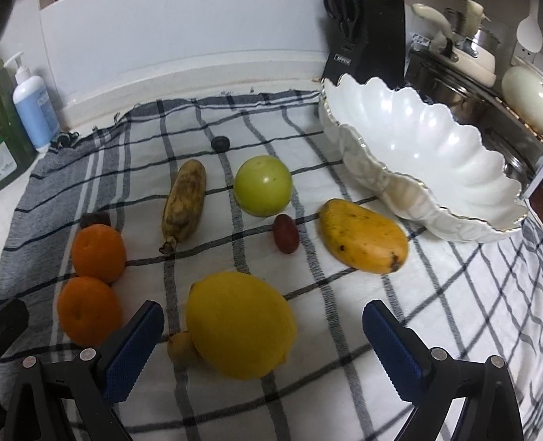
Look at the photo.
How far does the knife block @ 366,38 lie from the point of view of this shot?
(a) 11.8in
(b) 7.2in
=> a
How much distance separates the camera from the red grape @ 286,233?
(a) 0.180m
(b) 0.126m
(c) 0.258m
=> a
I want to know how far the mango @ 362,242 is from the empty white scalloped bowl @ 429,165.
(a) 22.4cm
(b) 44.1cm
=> a
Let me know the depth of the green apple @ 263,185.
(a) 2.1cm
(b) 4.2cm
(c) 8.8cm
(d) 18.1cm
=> d
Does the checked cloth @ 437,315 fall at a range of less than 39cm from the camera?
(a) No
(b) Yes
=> b
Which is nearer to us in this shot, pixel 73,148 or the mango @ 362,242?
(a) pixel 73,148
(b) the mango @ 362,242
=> b
